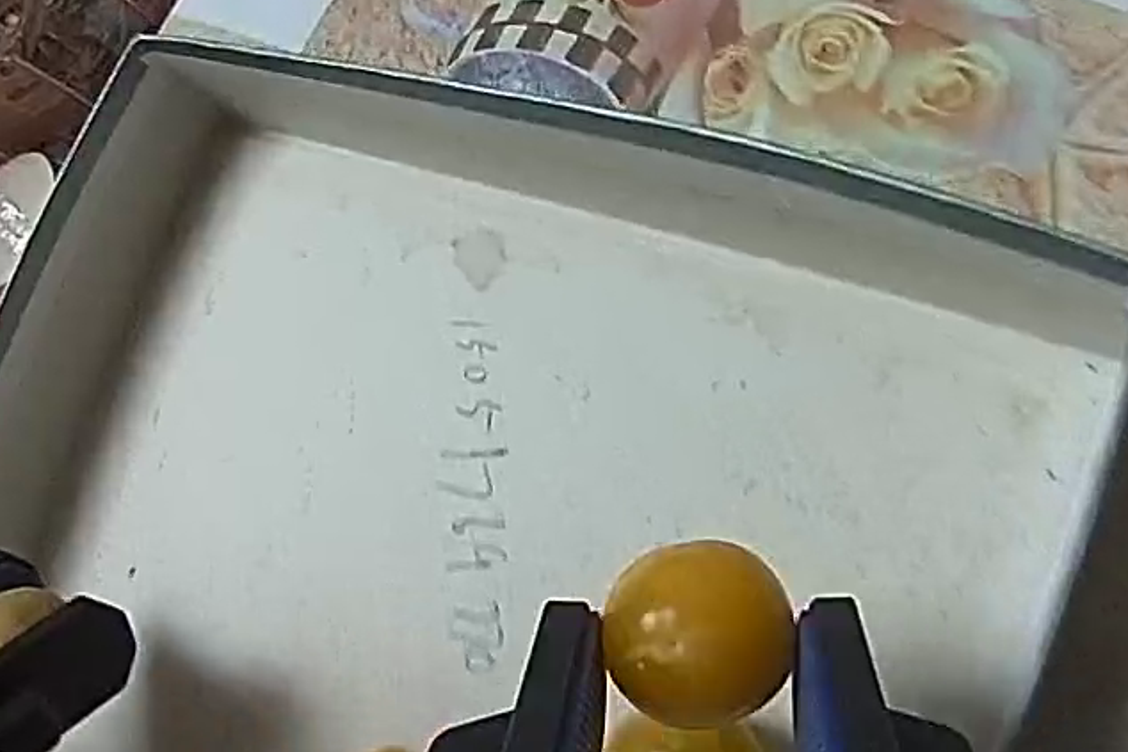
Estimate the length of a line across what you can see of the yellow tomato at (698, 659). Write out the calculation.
Actual span ~ 2.1 cm
Edges: (690, 543), (704, 726)
Span in the image = sqrt((704 - 690)**2 + (726 - 543)**2) = 184 px
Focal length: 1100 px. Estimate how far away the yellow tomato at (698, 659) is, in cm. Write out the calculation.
Depth = focal length * actual span / span in the image = 1100 * 2.1 / 184 = 12.6 cm
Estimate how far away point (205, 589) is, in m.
0.20
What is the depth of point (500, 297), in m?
0.20
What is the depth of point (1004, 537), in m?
0.16
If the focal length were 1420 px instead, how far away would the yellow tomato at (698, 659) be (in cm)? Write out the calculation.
Depth = focal length * actual span / span in the image = 1420 * 2.1 / 184 = 16.2 cm
